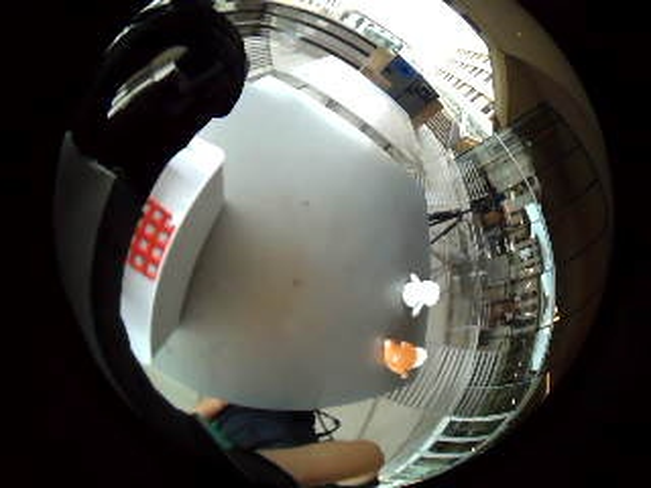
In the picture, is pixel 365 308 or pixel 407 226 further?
pixel 407 226

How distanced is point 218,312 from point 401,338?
609 mm

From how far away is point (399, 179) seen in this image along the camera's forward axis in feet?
2.475

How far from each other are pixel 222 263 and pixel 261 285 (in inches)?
4.02

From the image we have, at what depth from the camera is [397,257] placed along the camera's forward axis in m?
0.580

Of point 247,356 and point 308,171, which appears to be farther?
point 308,171

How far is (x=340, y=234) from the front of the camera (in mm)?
474

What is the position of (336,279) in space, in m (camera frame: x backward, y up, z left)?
(-0.425, -0.127, -0.017)

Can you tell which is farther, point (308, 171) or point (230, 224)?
point (308, 171)

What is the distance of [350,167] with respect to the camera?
1.916 ft

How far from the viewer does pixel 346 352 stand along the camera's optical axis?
374mm

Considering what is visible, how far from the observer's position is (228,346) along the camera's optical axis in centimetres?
24.7

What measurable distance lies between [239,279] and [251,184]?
24.7cm

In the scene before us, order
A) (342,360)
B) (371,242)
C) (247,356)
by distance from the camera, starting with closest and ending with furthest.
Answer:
(247,356), (342,360), (371,242)

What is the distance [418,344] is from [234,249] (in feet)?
2.564

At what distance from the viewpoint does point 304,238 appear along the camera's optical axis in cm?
41.1

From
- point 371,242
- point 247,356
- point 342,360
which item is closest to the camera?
point 247,356

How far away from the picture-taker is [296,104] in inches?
21.02

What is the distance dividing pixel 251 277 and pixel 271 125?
50.4cm

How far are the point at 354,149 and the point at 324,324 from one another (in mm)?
689

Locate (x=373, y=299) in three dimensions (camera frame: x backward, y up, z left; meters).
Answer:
(-0.469, -0.213, -0.140)

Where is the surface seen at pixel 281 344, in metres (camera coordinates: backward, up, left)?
(-0.305, -0.262, 0.116)

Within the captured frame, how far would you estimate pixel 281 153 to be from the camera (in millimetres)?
442
